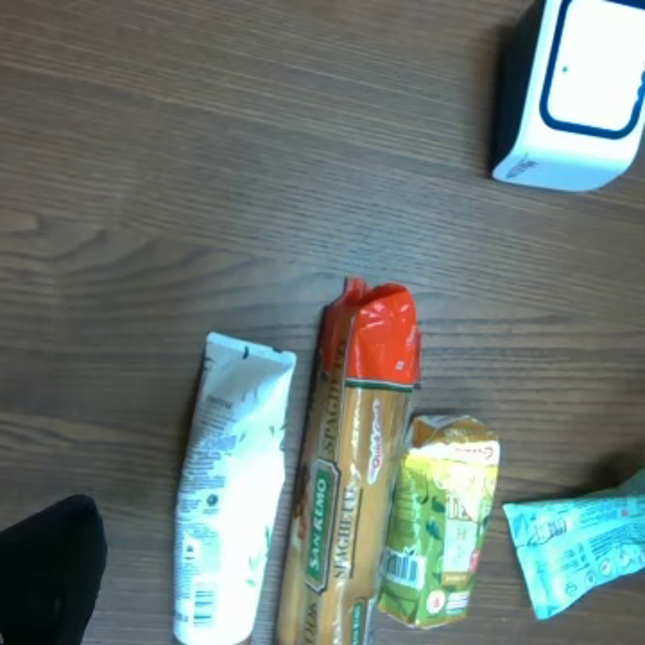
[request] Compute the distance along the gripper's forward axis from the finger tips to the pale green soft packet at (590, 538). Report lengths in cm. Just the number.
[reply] 24.9
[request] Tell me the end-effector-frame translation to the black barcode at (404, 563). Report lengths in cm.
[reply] right: 0.2 / down: 23.2 / forward: 19.9
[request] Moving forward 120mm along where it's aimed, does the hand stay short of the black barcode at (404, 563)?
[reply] Yep.
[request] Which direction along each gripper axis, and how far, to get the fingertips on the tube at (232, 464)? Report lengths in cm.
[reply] left: 10.2 / down: 15.9 / forward: 20.8
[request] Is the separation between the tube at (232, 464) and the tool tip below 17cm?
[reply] Nope.
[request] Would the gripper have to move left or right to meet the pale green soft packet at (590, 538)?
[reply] right
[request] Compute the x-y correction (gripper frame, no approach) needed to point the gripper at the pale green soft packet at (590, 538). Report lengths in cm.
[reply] right: 14.2 / down: 26.3
